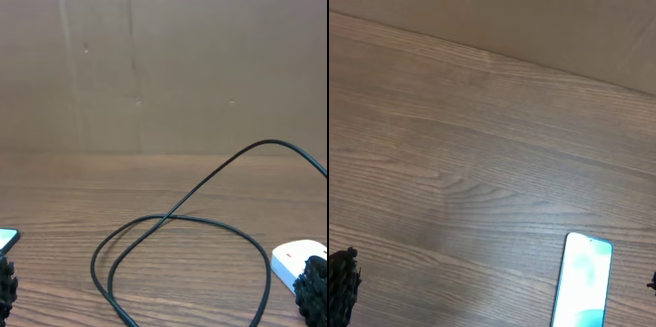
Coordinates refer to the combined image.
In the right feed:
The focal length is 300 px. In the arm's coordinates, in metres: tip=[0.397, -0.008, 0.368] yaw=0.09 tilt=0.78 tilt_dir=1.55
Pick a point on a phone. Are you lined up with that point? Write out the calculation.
Phone: at (584, 281)
Where the gripper would land if it went straight down: (469, 262)
Gap right in the image ≈ 0.176 m
Gap up in the image ≈ -0.028 m
Image right, in the arm's axes = (cos(yaw), sin(yaw)) = (cos(0.09), sin(0.09)) = (0.996, 0.090)
Image up, in the arm's axes = (-sin(yaw), cos(yaw)) = (-0.090, 0.996)
Move = gap right × image right + gap up × image up = 0.176 × (0.996, 0.090) + (-0.028) × (-0.090, 0.996) = (0.178, -0.012) m
Goal = tip + move = (0.397, -0.008) + (0.178, -0.012) = (0.575, -0.020) m
Distance to move = √(0.178² + (-0.012)²) = 0.178 m
Lined up (within 0.02 m)? 0.178 ≥ 0.02, so no
